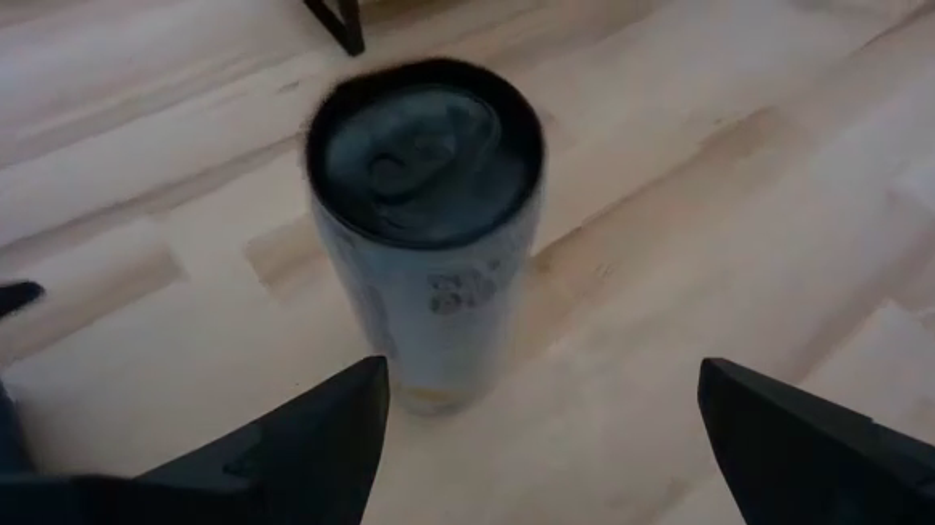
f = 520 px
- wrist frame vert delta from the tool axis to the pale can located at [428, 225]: up: 3cm
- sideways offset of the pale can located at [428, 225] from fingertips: left: 3cm
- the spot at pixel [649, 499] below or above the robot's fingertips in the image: below
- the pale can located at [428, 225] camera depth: 11cm
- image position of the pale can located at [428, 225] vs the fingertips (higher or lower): higher
